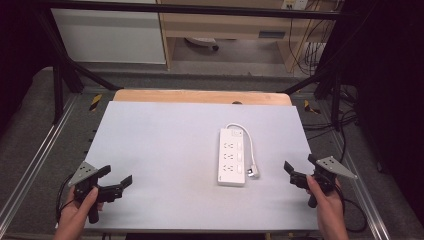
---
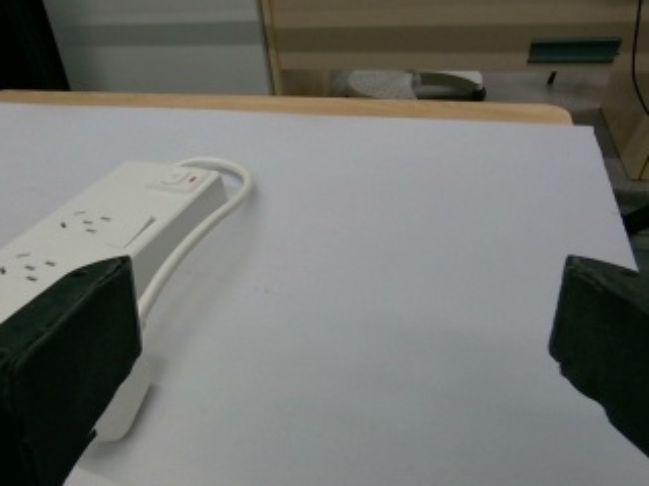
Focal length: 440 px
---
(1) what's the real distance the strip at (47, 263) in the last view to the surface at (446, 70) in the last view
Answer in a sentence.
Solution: The actual distance between the strip at (47, 263) in the last view and the surface at (446, 70) in the last view is close to 1.398 m.
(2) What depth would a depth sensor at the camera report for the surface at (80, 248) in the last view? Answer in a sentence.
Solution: Seen from the camera, the surface at (80, 248) in the last view lies at a depth of 0.244 m.
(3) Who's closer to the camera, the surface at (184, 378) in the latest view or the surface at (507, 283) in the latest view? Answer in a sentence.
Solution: When the surface at (184, 378) in the latest view and the surface at (507, 283) in the latest view are compared by distance to the camera, the closer is the surface at (184, 378) in the latest view.
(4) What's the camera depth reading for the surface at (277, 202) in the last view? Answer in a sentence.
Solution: Relative to the camera, the surface at (277, 202) in the last view sits at a depth of 0.313 m.
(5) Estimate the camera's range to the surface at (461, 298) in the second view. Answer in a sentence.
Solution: The surface at (461, 298) in the second view has a depth from the camera of 0.228 m.
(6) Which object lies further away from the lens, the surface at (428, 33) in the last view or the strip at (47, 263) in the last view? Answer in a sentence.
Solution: Checking the surface at (428, 33) in the last view against the strip at (47, 263) in the last view, the farther from the camera turns out to be the surface at (428, 33) in the last view.
